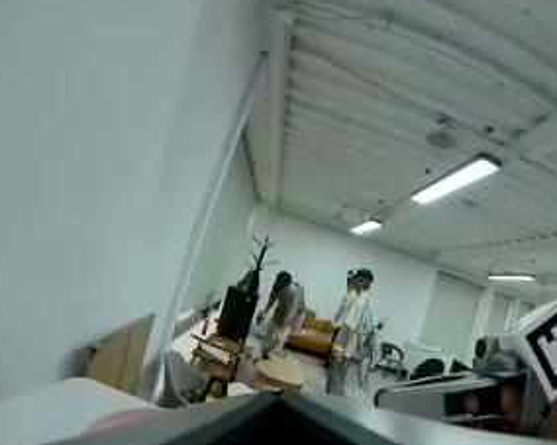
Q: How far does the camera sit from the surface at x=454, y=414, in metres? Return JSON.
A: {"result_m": 0.188}
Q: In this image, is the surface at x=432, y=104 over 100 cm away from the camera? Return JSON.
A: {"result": true}
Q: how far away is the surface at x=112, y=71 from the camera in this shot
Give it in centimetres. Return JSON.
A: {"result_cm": 59.7}
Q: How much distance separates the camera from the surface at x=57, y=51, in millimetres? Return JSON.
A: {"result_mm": 425}
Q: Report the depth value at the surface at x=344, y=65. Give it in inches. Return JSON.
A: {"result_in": 78.5}
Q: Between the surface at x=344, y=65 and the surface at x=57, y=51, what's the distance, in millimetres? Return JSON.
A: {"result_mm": 1966}
